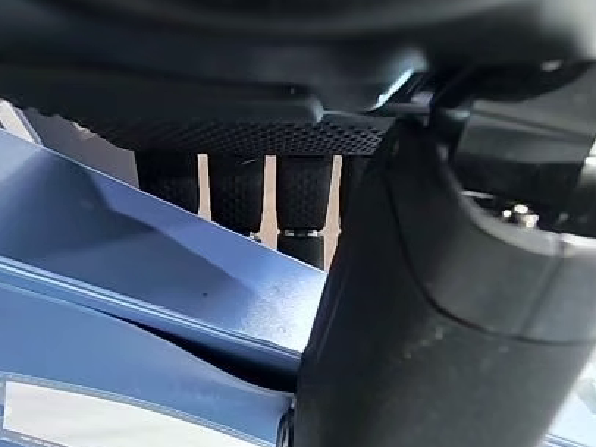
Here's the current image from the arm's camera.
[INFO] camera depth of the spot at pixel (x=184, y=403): 10.4 centimeters.
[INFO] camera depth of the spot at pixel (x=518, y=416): 6.6 centimeters.
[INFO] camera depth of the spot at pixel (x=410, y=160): 6.1 centimeters.
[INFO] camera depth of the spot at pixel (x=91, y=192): 11.5 centimeters.
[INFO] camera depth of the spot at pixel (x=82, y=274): 8.9 centimeters.
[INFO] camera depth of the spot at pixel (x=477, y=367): 6.1 centimeters.
